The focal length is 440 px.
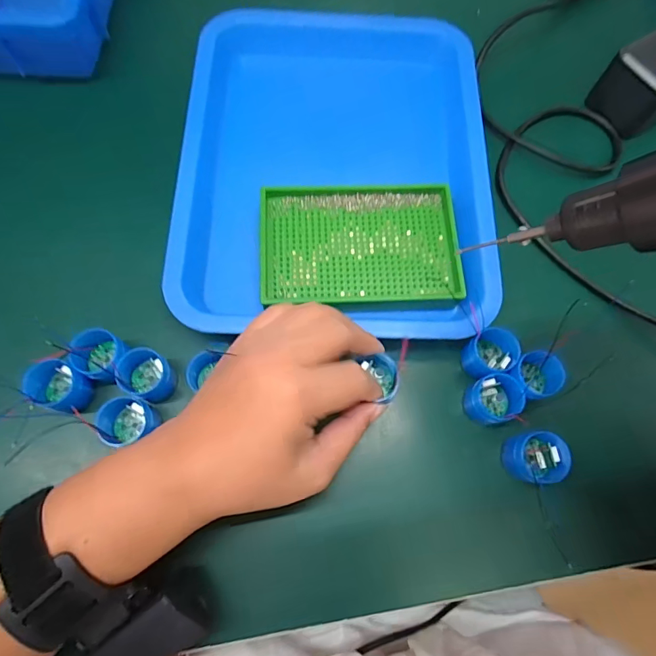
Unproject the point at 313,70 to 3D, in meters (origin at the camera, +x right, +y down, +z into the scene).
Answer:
(-0.012, -0.220, 0.380)

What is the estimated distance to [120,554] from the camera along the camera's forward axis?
0.201 metres

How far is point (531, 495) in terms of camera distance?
0.312 metres

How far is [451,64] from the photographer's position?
0.370 meters

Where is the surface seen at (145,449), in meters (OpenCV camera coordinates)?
(-0.088, 0.059, 0.215)

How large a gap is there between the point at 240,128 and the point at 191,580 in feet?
1.067

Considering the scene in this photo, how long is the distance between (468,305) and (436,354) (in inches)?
1.79

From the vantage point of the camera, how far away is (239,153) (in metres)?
0.364

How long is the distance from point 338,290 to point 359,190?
0.264 ft

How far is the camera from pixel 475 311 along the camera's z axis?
0.291m

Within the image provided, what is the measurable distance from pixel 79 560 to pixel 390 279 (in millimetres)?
234

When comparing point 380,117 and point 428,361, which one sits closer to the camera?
point 428,361

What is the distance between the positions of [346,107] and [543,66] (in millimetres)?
239

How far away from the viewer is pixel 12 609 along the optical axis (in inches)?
7.30

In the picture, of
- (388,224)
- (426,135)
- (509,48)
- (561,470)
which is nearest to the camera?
(561,470)

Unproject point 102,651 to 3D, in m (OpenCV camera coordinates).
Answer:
(-0.106, 0.153, 0.210)

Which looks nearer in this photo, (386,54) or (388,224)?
(388,224)

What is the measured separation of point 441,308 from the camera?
0.296 meters

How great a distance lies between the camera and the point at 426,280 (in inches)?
12.21

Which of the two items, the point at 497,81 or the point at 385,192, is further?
the point at 497,81

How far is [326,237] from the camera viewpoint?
1.043 feet

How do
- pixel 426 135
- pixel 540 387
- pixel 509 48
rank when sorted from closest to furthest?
pixel 540 387 < pixel 426 135 < pixel 509 48

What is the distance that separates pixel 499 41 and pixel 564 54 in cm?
7.0
